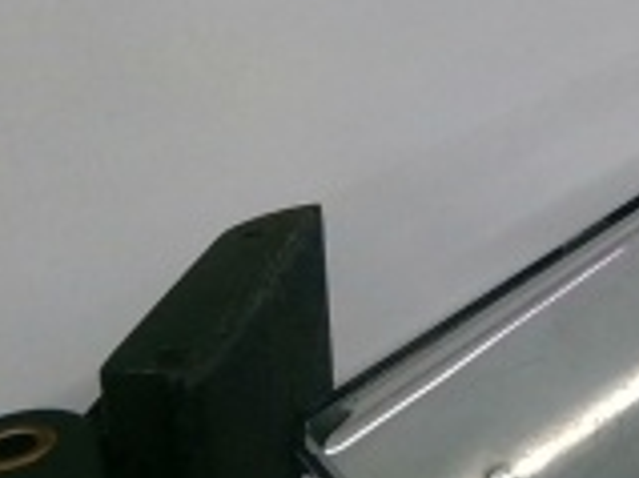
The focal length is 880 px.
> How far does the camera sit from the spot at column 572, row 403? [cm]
12.8
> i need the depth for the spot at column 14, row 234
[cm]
16.2
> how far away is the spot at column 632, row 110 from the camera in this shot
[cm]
18.2
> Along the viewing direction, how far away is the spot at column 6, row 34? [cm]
19.7
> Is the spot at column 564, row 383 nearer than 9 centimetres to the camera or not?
no
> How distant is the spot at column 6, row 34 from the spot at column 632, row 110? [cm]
13.2
